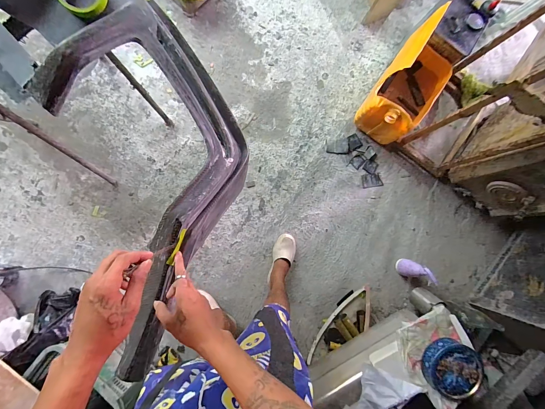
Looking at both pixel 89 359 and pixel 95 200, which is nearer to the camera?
pixel 89 359

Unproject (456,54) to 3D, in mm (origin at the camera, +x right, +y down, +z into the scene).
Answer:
(841, -687, 1273)

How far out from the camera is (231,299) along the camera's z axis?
124.1 centimetres

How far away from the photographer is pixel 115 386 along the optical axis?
2.957 feet

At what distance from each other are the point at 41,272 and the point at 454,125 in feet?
7.42

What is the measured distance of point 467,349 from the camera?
93.3 cm

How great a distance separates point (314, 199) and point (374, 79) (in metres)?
0.77

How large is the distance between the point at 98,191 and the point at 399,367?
1452mm

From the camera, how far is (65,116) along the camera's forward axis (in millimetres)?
1228

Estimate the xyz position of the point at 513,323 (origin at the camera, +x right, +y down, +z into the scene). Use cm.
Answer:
(101.5, 50.4, 116.7)

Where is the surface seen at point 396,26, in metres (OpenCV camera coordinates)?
(0.724, -1.043, 1.613)

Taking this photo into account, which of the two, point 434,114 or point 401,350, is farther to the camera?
point 434,114

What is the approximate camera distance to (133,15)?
51.5 centimetres

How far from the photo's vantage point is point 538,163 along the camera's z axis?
1084 mm

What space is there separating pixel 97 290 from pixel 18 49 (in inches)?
18.81

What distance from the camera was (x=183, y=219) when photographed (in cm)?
48.0

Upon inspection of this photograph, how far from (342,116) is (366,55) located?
0.40 metres

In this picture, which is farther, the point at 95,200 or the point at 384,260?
the point at 384,260

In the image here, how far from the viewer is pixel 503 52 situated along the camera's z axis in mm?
1719

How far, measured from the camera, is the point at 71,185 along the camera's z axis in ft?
3.94

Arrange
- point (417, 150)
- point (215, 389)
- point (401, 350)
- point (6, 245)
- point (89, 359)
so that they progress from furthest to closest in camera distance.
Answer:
point (417, 150) > point (6, 245) > point (401, 350) > point (215, 389) > point (89, 359)

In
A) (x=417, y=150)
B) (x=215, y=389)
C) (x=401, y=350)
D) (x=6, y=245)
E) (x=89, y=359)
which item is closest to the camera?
(x=89, y=359)

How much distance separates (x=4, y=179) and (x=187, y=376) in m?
1.26
